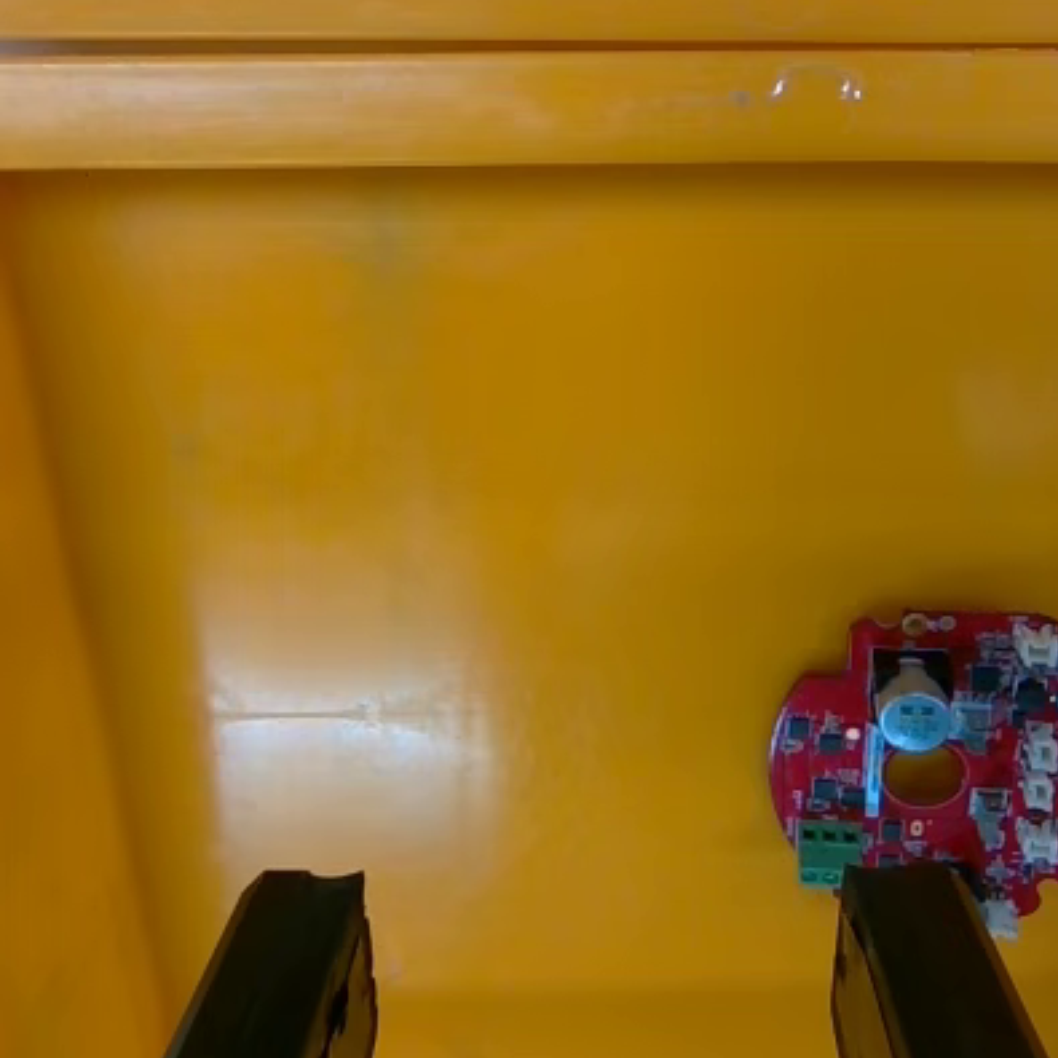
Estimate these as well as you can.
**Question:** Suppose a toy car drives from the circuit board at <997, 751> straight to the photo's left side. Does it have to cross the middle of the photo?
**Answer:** Yes.

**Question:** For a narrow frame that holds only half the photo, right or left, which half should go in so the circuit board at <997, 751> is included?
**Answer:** Right.

